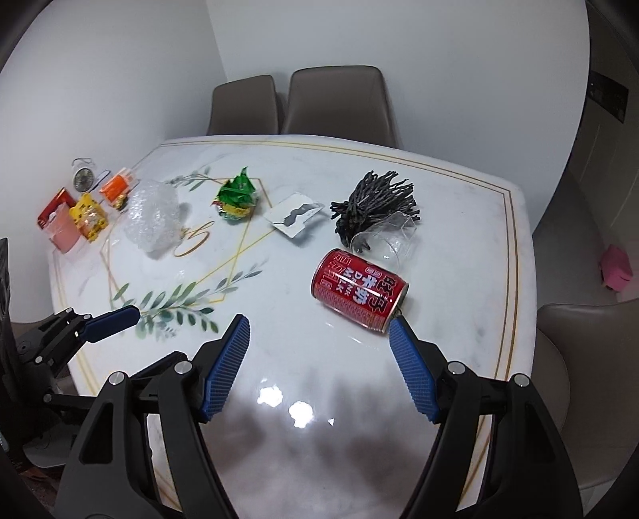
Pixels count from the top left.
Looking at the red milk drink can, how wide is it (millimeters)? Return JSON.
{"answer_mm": 59}
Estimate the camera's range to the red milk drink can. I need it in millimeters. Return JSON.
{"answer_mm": 228}
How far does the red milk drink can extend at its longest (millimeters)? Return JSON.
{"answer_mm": 91}
